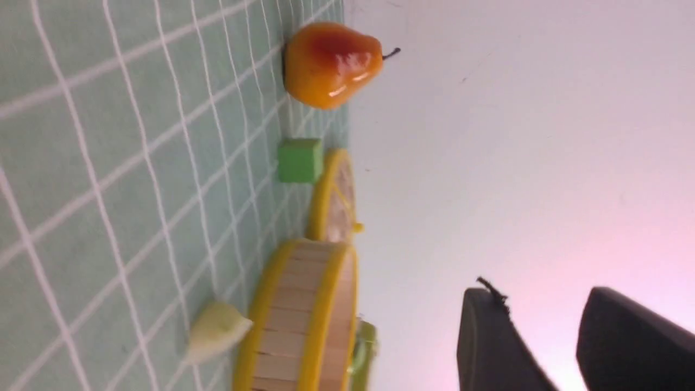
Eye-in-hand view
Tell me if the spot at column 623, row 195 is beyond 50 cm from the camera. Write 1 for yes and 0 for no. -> 1
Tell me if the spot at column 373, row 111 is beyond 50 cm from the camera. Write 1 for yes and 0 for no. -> 1
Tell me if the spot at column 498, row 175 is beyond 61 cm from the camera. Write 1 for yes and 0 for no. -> 1
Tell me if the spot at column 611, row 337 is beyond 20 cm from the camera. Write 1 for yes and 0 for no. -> 0
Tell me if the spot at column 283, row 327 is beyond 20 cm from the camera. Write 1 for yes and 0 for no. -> 1
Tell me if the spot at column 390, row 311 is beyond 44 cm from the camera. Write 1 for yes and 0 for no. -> 1
